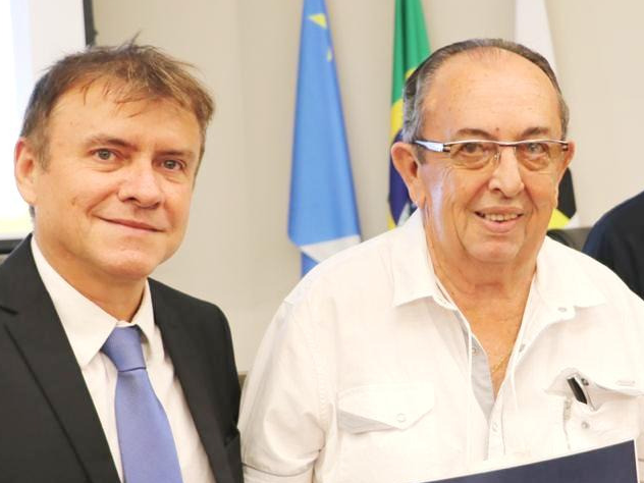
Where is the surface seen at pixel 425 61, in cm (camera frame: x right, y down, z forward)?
(15, -26, 164)

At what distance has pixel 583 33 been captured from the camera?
4414 mm

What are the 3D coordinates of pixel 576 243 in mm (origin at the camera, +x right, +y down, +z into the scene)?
(630, 2, 2705)

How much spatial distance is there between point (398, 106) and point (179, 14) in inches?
33.1

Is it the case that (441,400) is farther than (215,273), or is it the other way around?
(215,273)

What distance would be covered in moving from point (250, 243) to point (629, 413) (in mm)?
2771

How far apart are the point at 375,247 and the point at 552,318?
29 cm

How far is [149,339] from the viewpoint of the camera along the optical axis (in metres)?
1.49

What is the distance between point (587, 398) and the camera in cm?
154

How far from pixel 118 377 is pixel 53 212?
22 cm

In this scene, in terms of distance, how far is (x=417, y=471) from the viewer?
4.79 feet

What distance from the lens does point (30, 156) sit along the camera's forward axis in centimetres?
146

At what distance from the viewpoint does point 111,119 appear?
4.64ft

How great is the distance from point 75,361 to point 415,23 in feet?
9.87

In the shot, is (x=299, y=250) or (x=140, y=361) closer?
(x=140, y=361)

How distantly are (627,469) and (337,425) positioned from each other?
0.40m

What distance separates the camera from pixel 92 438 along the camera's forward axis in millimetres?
1343

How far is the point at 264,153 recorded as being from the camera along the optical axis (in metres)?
4.28

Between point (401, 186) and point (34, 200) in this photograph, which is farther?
point (401, 186)

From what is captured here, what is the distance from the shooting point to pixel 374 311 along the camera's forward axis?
5.15 ft

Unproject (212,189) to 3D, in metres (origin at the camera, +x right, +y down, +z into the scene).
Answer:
(-0.39, -0.19, 4.12)
